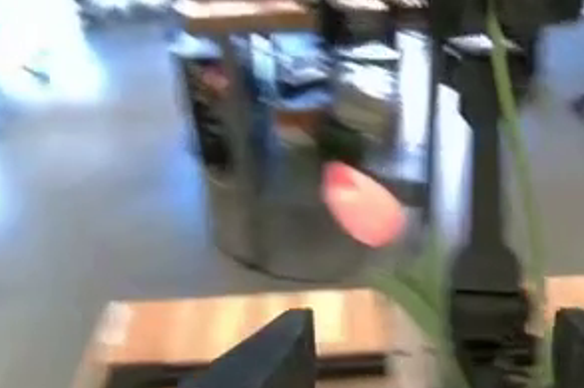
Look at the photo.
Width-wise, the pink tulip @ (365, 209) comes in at 0.031 m.
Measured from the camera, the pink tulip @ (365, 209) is 0.353 m away.
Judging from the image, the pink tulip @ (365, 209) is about 0.054 m long.
